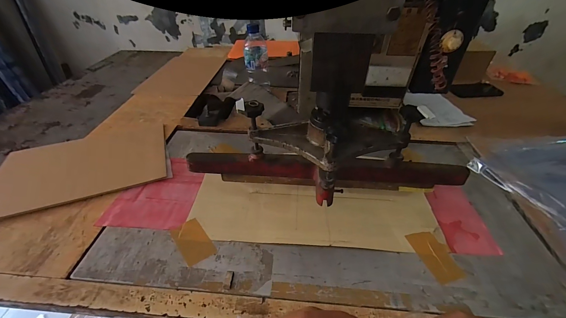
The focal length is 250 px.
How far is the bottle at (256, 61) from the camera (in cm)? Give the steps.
Opposite edges: (253, 23), (257, 84)
Actual size: about 17.1 cm
Size in the image = sqrt((257 - 253)^2 + (84 - 23)^2) = 61 px
Depth = focal length * actual size / size in the image = 250 * 17.1 / 61 = 70.1 cm
